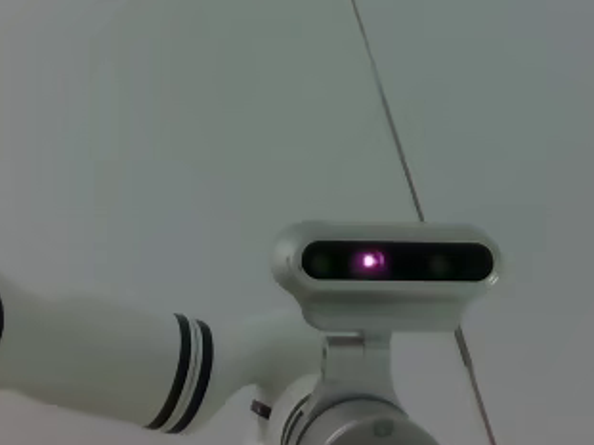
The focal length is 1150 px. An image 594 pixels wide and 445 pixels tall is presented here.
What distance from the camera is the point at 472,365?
0.893 metres

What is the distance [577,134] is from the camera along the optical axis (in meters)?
0.878

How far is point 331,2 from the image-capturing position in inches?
34.30

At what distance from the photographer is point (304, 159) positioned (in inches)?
34.69

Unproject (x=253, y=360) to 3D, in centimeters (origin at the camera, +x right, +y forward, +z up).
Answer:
(-2.1, 57.4, -6.7)

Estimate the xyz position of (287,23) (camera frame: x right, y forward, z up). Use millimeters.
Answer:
(-7, 873, 152)

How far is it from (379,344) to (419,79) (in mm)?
371

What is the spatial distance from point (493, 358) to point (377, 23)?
10.63 inches

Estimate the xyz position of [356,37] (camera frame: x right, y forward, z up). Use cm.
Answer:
(4.5, 87.3, 14.1)

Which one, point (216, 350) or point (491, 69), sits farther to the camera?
point (491, 69)

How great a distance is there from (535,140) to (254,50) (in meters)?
0.225

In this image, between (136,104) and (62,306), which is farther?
(136,104)

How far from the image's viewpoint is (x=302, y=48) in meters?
0.875

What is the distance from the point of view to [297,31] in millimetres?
874

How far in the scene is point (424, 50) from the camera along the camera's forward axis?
2.870ft

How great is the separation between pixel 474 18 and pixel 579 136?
0.121m

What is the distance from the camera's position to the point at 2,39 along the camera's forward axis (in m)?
0.874

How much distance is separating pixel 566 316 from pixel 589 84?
17.7 centimetres

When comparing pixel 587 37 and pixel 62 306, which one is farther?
pixel 587 37

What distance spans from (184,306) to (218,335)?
31.2 centimetres

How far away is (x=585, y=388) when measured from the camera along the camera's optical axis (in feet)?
2.919
